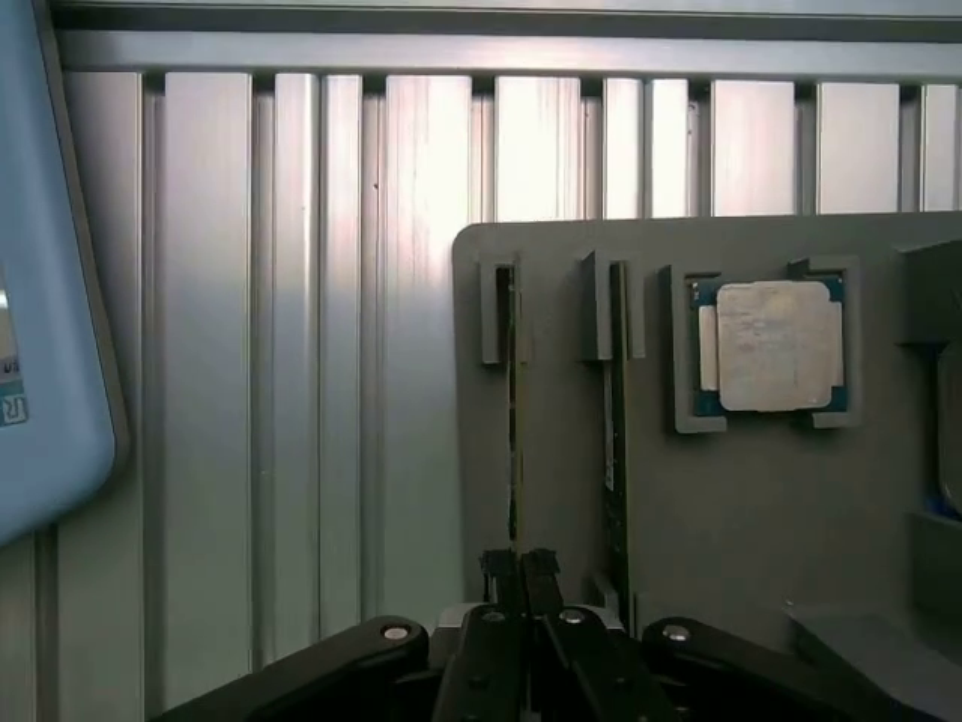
After a vertical flip (top swapped with bottom), which half of the image would the square silver processor at (779, 327) be in, left or right? Answer in JSON. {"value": "right"}
If the goal is to get the square silver processor at (779, 327) farther from the photo's vertical midline, should I tap its left or right side? Answer in JSON. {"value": "left"}
